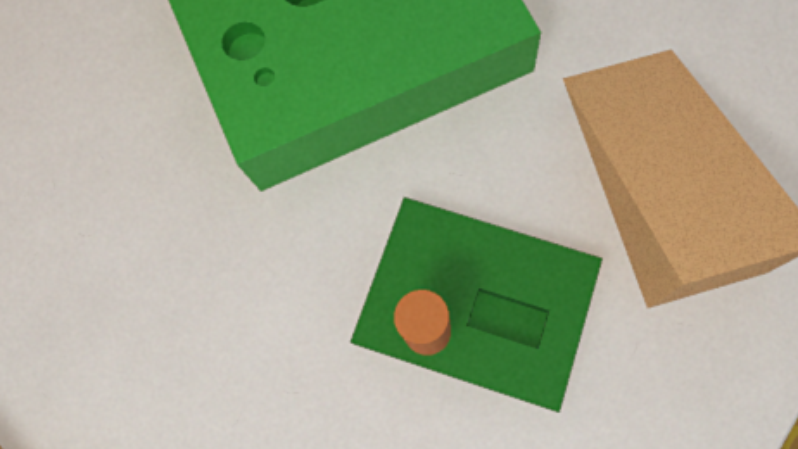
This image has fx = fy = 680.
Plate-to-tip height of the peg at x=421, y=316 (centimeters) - 5 cm
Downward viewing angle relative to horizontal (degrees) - 72°
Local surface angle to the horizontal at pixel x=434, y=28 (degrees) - 0°
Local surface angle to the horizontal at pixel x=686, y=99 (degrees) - 24°
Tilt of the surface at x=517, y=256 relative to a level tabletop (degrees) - 0°
